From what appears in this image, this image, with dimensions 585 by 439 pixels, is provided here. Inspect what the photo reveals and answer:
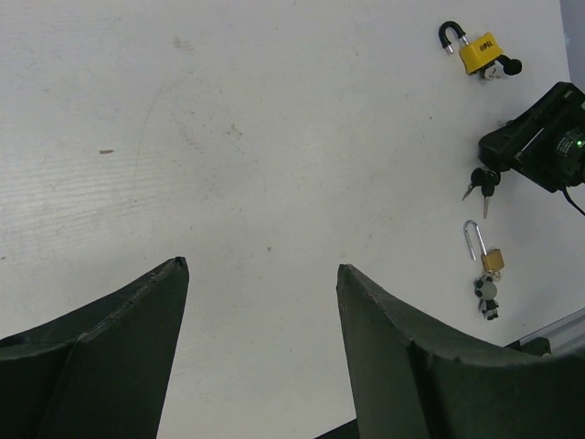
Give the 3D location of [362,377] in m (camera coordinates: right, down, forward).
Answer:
(0.018, 0.042, 0.105)

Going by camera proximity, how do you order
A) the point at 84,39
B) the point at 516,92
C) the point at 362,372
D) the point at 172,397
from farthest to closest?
the point at 516,92, the point at 172,397, the point at 84,39, the point at 362,372

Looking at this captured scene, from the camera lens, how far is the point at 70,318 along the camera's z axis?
87 millimetres

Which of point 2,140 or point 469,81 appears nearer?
point 2,140

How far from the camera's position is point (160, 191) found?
0.38 metres

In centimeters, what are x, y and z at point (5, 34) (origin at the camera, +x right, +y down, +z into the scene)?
(-24.4, -15.7, 32.2)

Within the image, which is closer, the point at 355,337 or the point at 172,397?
the point at 355,337

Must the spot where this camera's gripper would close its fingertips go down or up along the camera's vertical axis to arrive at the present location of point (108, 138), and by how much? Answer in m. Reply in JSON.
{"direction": "up", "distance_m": 0.093}

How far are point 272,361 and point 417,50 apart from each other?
0.42 metres

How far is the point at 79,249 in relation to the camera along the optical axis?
34.4 cm

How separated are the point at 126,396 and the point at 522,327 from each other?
2.122 feet

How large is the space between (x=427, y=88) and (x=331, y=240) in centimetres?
24.4

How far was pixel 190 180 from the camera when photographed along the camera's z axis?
15.30 inches

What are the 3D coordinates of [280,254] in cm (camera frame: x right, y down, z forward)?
(-1.4, 3.8, 43.0)

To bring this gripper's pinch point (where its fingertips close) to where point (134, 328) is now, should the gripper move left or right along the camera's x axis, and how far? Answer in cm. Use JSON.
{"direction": "left", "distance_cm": 2.7}

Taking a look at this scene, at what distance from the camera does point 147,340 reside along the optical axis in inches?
4.10

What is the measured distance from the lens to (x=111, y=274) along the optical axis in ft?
1.17

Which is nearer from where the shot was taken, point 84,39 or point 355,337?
point 355,337

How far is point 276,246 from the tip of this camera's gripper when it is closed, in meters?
0.28

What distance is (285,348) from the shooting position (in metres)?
0.43

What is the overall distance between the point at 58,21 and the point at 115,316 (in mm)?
361

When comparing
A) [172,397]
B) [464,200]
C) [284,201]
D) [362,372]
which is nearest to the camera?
[362,372]

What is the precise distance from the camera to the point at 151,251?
1.218 ft

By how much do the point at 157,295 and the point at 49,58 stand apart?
327mm

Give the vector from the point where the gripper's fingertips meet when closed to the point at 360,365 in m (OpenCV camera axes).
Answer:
(0.031, 0.021, -0.040)

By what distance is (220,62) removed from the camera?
404mm

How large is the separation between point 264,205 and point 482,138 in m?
0.33
